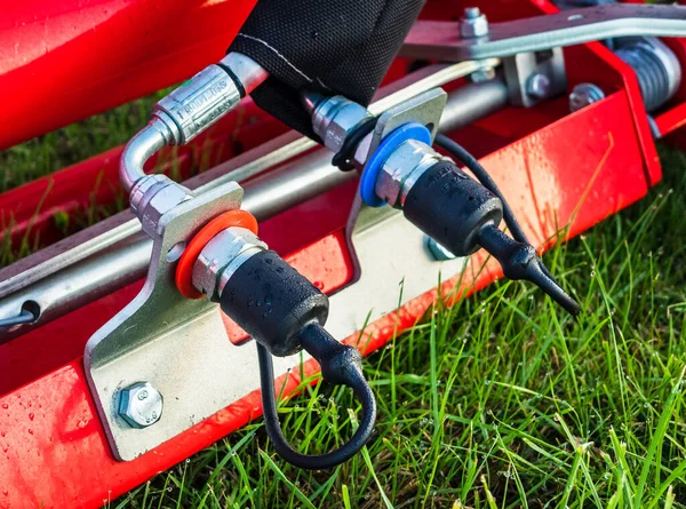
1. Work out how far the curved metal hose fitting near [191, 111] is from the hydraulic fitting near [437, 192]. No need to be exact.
Approximately 125 mm
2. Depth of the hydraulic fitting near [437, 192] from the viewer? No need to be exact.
Approximately 687 mm
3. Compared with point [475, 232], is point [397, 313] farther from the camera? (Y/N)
Y
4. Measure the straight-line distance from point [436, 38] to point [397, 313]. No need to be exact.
Approximately 204 mm
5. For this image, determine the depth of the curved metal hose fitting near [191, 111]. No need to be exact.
Approximately 704 mm
